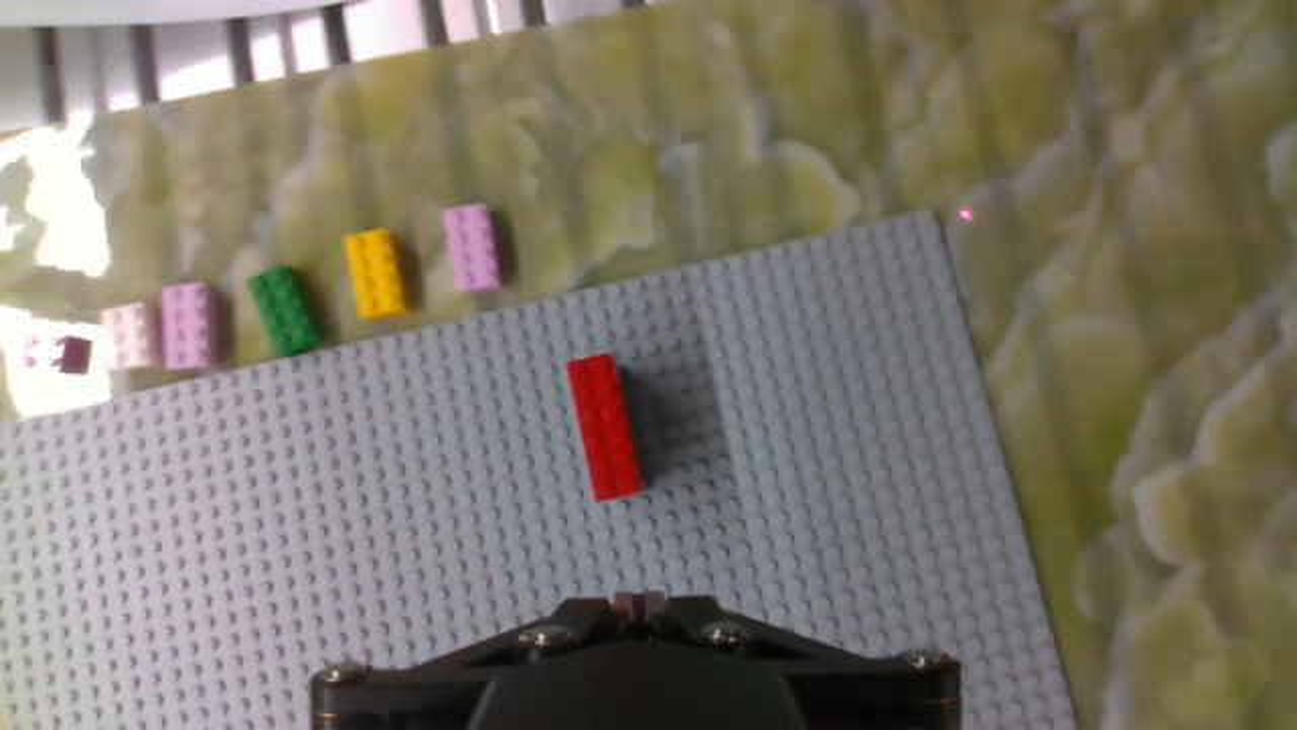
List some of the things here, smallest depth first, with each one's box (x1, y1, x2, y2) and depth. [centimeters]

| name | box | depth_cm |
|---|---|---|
| red lego brick | [567, 355, 642, 503] | 29.9 |
| gray lego baseplate | [0, 213, 1074, 728] | 33.1 |
| green lego brick | [247, 266, 322, 357] | 34.1 |
| yellow lego brick | [345, 229, 407, 320] | 34.1 |
| light pink lego brick | [442, 203, 501, 294] | 34.2 |
| light pink lego brick | [101, 302, 162, 371] | 34.4 |
| light pink lego brick | [162, 282, 215, 371] | 34.4 |
| light pink lego brick | [24, 335, 59, 369] | 34.6 |
| purple lego brick | [24, 335, 91, 375] | 35.0 |

